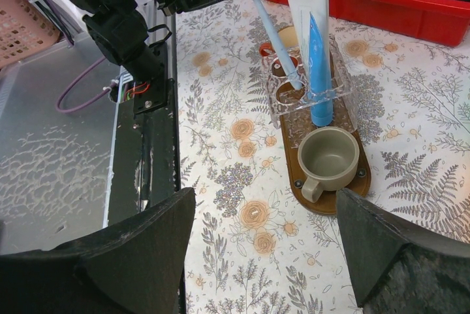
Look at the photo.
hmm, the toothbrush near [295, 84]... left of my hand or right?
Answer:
right
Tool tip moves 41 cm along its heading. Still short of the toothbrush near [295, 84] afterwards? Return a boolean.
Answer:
false
